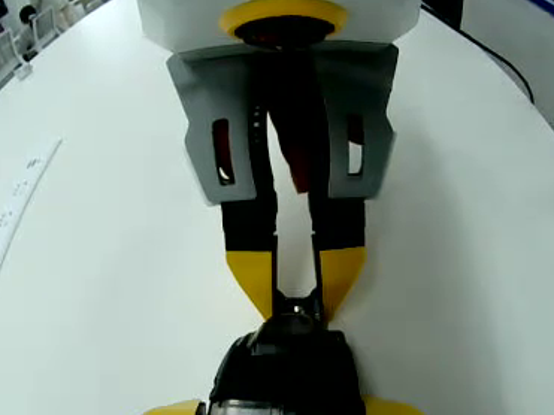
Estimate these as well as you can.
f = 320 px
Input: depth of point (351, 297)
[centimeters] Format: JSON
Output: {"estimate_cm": 16.8}
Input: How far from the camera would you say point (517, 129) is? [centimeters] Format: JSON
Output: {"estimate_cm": 24.4}
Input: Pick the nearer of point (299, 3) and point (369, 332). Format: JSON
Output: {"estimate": "point (299, 3)"}
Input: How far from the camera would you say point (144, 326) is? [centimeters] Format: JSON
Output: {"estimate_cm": 17.2}
